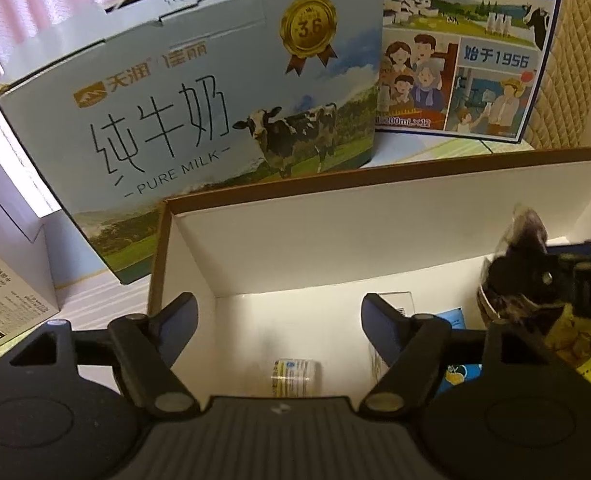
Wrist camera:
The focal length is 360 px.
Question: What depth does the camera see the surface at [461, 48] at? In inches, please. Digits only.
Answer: 11.4

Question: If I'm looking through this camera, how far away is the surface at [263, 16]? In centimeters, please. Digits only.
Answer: 18.9

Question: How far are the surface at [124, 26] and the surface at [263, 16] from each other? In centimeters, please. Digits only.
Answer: 8.5

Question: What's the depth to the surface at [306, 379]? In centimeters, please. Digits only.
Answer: 23.7

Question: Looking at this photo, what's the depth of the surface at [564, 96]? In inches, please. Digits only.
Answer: 19.8

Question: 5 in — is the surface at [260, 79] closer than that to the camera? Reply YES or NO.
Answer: NO

